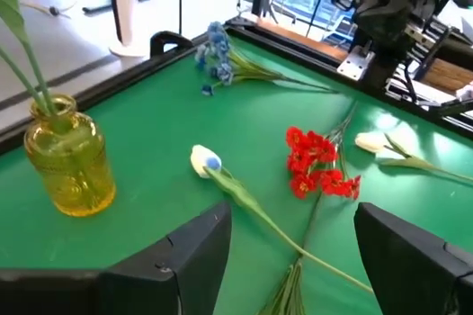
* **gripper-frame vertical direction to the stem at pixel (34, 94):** Up
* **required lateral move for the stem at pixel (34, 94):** Left
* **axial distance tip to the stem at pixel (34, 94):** 151 mm
